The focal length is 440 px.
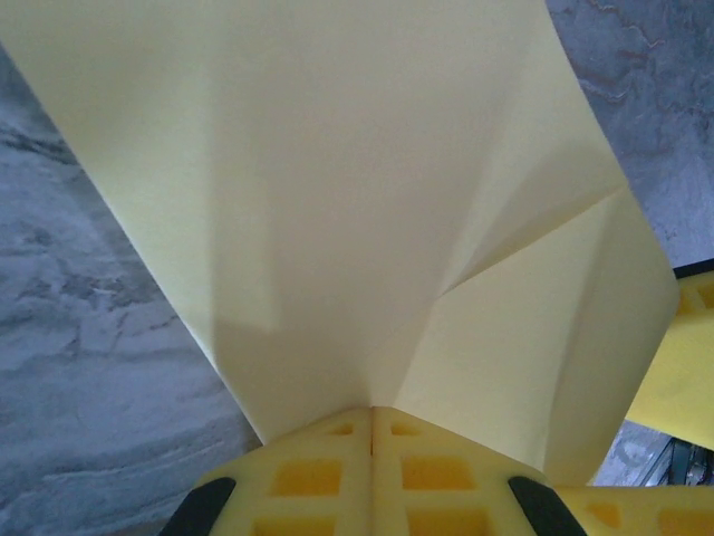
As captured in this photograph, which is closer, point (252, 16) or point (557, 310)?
point (252, 16)

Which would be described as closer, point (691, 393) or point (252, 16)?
point (252, 16)

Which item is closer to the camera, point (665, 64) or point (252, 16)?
point (252, 16)

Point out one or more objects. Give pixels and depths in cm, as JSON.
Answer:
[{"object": "paper", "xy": [336, 202], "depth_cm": 7.6}]

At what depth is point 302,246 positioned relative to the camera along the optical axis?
0.074 meters

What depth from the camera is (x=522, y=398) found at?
0.346 ft

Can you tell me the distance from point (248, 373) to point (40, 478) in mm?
30

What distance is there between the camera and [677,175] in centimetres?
17.9

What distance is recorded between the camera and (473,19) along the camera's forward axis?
86 millimetres

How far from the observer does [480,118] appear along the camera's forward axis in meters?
0.093

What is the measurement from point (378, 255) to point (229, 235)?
0.030 metres

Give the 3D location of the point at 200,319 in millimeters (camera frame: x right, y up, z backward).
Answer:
(-24, -8, -66)

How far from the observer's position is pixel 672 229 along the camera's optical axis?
0.623 feet

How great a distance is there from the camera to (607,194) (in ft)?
0.345

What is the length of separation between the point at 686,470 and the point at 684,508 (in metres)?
0.281

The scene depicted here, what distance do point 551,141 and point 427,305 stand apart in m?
0.050

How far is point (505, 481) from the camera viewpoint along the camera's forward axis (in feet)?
0.201

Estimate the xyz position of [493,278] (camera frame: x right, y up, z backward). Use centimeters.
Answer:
(3.0, -0.2, -10.2)
